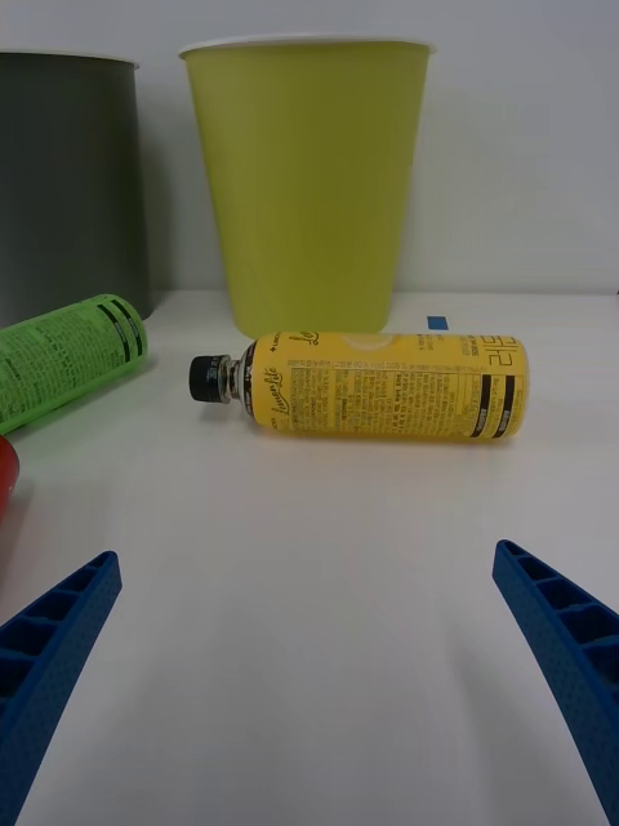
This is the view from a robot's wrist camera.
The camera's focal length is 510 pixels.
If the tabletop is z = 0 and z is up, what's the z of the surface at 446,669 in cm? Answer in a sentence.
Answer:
Measured up from the tabletop, the surface at 446,669 is at 0.0 cm.
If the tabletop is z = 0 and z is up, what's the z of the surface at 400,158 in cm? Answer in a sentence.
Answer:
Relative to the tabletop, the height of the surface at 400,158 is 15.2 cm.
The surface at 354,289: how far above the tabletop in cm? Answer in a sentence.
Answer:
Relative to the tabletop, the height of the surface at 354,289 is 4.8 cm.
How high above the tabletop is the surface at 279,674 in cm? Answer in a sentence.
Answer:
The surface at 279,674 is 0.0 cm above the tabletop.
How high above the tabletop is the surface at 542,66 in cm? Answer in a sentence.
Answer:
Relative to the tabletop, the height of the surface at 542,66 is 22.0 cm.
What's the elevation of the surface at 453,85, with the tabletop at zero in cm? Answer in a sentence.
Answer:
Relative to the tabletop, the height of the surface at 453,85 is 20.6 cm.
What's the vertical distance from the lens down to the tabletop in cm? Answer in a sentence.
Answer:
The lens's height over the tabletop is 18.4 cm.
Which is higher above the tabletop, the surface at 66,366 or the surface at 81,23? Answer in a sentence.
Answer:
Of the surface at 66,366 and the surface at 81,23, the surface at 81,23 is higher.
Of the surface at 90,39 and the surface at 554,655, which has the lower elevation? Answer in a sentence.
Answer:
The one that's lower is the surface at 554,655.
